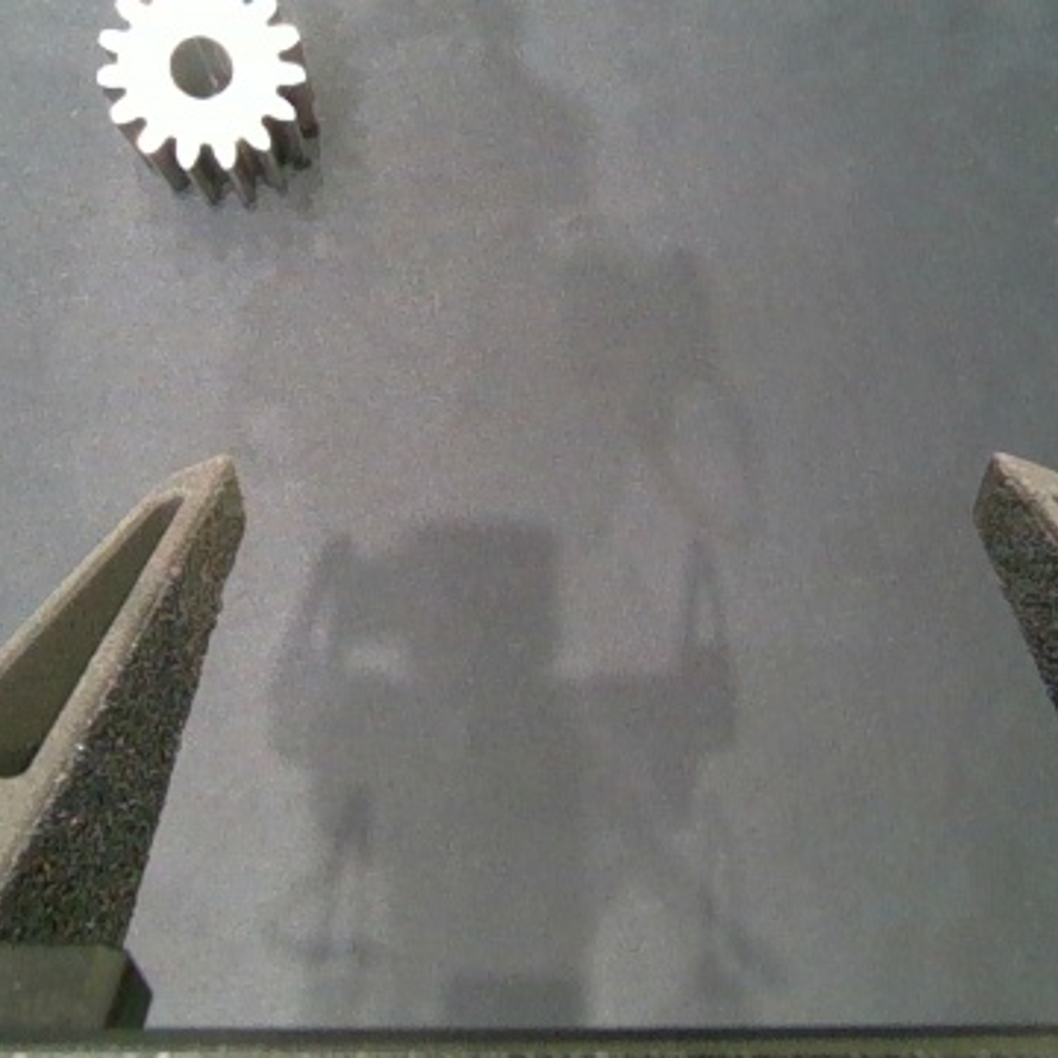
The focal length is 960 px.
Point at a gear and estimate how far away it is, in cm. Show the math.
Pixel: (204, 83)
Edges: (113, 101), (310, 101)
Apparent size = 310 - 113 = 197 px
Real size ≈ 4.8 cm
Distance = focal length · real size / apparent size = 960 · 4.8 / 197 = 23.4 cm
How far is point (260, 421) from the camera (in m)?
0.265
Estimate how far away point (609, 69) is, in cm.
27.6
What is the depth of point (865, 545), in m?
0.284
